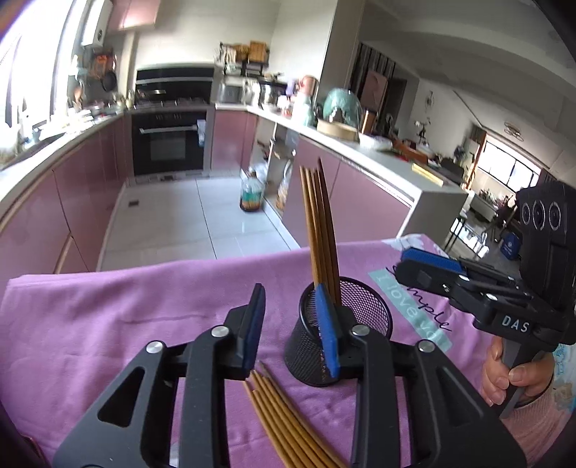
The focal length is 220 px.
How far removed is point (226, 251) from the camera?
1385mm

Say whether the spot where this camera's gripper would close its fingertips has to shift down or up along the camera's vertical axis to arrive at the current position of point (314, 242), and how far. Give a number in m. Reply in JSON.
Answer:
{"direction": "up", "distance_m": 0.027}

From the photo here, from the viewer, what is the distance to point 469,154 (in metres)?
3.890

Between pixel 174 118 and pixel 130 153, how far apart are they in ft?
1.750

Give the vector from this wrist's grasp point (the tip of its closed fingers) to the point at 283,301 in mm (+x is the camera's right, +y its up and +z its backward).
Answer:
(-7, -54, -145)

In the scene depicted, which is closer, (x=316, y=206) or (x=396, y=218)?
(x=316, y=206)

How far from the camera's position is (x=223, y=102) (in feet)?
5.976

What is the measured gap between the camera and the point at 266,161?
1757 mm

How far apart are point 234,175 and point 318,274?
90.56 inches

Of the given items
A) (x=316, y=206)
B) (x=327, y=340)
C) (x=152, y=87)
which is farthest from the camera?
(x=152, y=87)

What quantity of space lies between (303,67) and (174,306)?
6.534 feet

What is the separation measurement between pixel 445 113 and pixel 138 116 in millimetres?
5589

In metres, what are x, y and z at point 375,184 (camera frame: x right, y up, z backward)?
(0.324, 0.182, -0.778)

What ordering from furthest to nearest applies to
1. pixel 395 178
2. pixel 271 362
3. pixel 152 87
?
pixel 152 87 > pixel 395 178 > pixel 271 362

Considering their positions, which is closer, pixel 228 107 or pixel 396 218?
pixel 396 218

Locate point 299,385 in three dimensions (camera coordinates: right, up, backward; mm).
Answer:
(10, -158, -190)

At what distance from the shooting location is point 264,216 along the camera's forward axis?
70.06 inches

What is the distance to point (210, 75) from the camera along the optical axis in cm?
182.8

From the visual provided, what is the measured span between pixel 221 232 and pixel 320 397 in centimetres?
144.7

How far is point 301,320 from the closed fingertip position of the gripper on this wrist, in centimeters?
4.7

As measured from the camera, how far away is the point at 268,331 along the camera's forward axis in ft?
0.778

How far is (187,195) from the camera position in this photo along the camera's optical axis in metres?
1.835

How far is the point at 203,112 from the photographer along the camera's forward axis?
1720mm

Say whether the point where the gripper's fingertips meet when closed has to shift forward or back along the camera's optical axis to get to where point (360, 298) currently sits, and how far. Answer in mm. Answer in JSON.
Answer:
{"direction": "forward", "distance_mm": 62}

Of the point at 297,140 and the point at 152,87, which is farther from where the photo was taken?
the point at 152,87

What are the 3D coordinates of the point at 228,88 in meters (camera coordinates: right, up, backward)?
(-0.595, 1.397, -1.756)

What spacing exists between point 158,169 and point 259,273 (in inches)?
82.68
